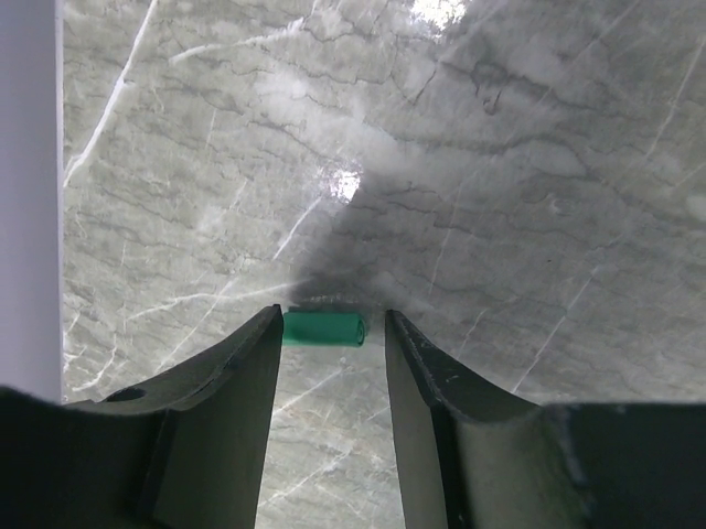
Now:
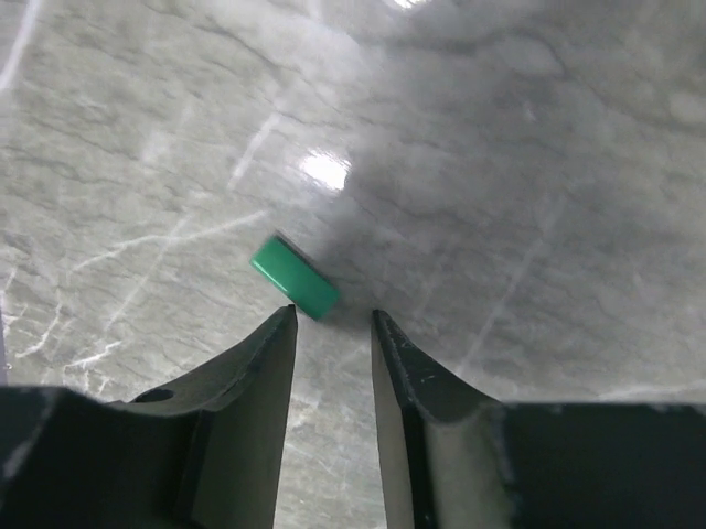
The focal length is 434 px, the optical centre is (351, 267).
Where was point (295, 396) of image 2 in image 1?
[328, 441]
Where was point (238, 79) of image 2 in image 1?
[288, 166]
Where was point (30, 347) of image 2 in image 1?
[86, 383]
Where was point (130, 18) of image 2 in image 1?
[195, 112]
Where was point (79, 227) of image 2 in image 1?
[138, 283]
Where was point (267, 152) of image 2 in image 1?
[311, 228]
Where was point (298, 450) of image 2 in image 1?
[328, 492]
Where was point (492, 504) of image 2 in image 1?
on the gripper
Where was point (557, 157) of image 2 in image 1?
[581, 245]
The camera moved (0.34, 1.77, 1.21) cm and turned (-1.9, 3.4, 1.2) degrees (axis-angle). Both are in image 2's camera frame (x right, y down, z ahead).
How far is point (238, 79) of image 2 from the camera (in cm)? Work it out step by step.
Match in image 1: (288, 166)
Lens distortion: small
Corrected for the turn = (288, 166) rotated by (1.9, -3.4, -1.2) degrees = (258, 151)
Parallax in y = 151 - 79 = 72 px
Pixels from centre = 151 - 267 = -116 px
Depth = (focal length × move down - pixels from centre × move ahead) / parallax = (434 × 1.77 - (-116) × 1.21) / 72 = (768.18 - (-140.36)) / 72 = 908.54 / 72 = 12.6 cm
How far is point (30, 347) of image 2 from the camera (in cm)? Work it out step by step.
Match in image 1: (86, 383)
Lens distortion: small
Corrected for the turn = (86, 383) rotated by (1.9, -3.4, -1.2) degrees = (54, 378)
Parallax in y = 378 - 347 = 31 px
Pixels from centre = 378 - 267 = 111 px
Depth = (focal length × move down - pixels from centre × move ahead) / parallax = (434 × 1.77 - 111 × 1.21) / 31 = (768.18 - 134.31) / 31 = 633.87 / 31 = 20.4 cm
